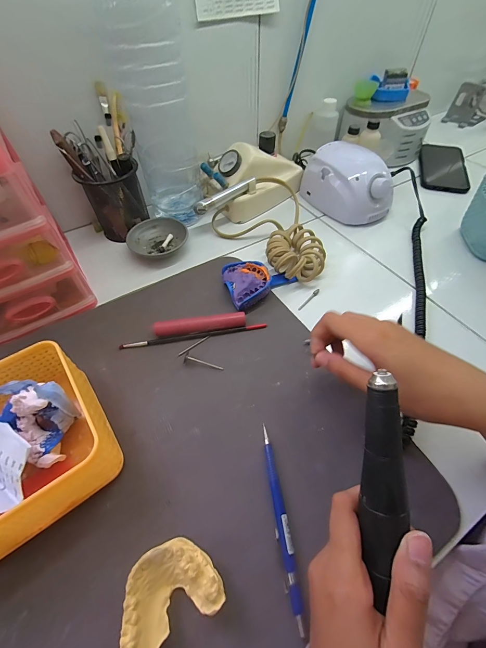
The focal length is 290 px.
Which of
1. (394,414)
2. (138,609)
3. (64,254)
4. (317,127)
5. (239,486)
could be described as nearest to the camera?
(394,414)

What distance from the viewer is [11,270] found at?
301 mm

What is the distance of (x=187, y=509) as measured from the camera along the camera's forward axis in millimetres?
238

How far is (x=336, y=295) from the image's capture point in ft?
1.25

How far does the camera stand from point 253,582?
0.692 feet

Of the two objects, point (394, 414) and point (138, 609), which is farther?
point (138, 609)

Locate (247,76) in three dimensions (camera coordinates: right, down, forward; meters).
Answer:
(0.008, -0.396, 0.463)

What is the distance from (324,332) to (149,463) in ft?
0.64

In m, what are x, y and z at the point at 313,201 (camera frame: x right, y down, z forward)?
(0.124, -0.216, 0.509)

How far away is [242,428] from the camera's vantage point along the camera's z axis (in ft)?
0.92

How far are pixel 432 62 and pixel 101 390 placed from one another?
3.775 feet

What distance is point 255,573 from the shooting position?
0.701ft

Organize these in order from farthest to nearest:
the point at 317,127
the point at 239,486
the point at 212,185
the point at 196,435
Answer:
the point at 317,127, the point at 212,185, the point at 196,435, the point at 239,486

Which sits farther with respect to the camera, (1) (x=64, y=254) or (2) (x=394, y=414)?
(1) (x=64, y=254)

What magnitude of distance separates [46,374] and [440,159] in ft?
2.73

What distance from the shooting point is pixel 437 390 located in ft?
0.66

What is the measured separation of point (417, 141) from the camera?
0.56m

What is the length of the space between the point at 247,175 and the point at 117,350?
333 millimetres

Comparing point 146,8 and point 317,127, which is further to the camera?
point 317,127

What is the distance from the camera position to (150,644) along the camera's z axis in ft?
0.60

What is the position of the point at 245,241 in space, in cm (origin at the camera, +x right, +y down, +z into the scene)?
(0.4, -13.2, 46.1)

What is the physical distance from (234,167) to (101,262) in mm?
255

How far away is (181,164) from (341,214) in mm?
261
